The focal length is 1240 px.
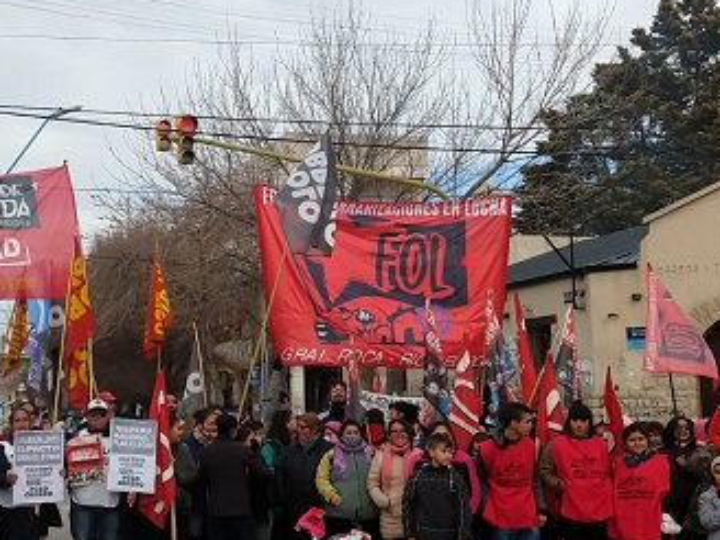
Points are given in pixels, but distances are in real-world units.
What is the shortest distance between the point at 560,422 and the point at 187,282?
24.4 meters

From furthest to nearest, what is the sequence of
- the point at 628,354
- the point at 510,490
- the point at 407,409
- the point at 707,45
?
1. the point at 707,45
2. the point at 628,354
3. the point at 407,409
4. the point at 510,490

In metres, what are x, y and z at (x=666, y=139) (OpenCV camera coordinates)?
(11.31, -4.88, 48.20)

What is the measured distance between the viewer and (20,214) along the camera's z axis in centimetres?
1468

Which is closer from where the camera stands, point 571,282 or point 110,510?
point 110,510

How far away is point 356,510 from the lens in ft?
37.2

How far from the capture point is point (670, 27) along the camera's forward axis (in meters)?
56.0

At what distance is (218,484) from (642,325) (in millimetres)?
17130

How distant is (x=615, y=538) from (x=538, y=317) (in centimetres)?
1990

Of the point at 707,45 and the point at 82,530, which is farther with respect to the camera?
the point at 707,45

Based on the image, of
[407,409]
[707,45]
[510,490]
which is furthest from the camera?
[707,45]

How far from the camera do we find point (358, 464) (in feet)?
37.7

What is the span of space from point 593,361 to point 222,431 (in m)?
16.9

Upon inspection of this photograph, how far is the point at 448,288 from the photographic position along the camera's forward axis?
13624mm

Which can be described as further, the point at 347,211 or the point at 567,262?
the point at 567,262

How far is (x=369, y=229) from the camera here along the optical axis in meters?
13.7

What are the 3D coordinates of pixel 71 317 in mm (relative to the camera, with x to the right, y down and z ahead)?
(-3181, 523, 13450)

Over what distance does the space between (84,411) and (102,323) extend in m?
29.6

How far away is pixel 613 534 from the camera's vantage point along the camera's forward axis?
36.5ft

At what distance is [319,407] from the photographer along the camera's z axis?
119ft

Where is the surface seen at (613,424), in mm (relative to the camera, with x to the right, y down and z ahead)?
(2355, 1456, 12071)

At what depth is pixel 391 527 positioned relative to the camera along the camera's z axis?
10942 mm

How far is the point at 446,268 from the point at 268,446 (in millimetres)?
2721
